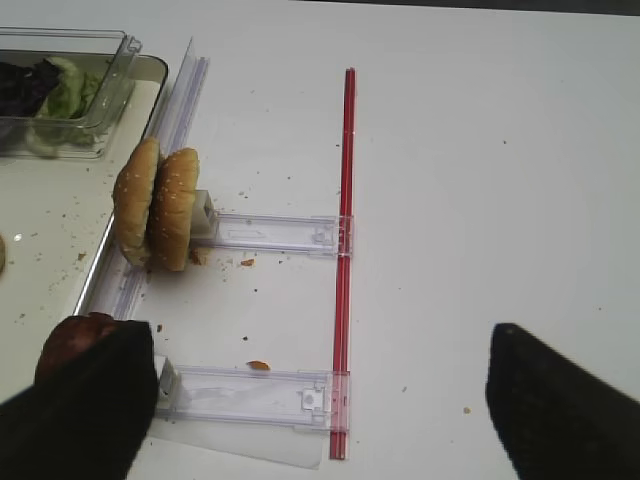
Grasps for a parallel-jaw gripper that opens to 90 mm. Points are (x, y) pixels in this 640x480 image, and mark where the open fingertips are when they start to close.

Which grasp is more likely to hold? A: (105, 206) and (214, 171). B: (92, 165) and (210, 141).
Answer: A

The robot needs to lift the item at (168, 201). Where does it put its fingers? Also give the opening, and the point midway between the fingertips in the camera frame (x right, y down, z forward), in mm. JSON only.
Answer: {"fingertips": [[102, 203], [215, 195]], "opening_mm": 77, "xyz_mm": [-115, -18, 346]}

